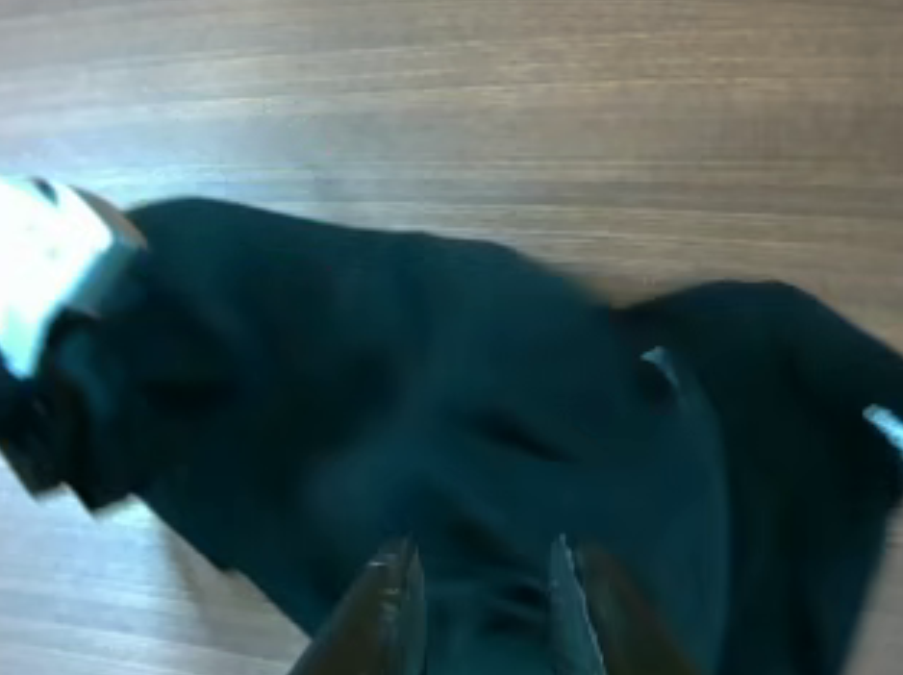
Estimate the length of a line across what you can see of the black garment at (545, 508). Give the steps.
True span ≈ 32.9 cm
Edge pixels: (133, 448), (878, 558)
Span in pixels = √((878 − 133)² + (558 − 448)²) = 753 px
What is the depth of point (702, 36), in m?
0.479
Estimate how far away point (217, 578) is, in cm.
47.1
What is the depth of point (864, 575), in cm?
38.8
